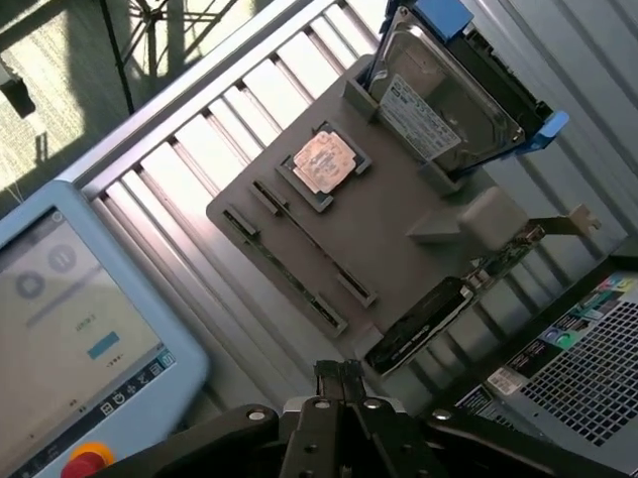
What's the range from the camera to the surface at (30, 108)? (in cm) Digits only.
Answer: 119.1
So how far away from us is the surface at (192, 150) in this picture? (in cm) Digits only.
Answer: 36.0
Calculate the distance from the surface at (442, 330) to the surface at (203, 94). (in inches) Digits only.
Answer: 11.3
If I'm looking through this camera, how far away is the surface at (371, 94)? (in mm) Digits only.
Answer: 318
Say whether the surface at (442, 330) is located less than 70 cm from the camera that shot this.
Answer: Yes.
